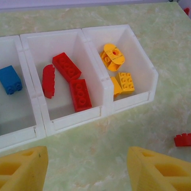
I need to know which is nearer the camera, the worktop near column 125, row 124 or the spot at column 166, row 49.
worktop near column 125, row 124
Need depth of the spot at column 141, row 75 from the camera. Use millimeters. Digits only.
358
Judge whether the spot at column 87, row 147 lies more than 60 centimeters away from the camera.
No
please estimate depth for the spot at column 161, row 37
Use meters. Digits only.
0.52
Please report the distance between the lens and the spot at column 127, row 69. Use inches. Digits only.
16
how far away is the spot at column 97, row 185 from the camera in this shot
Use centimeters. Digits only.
28
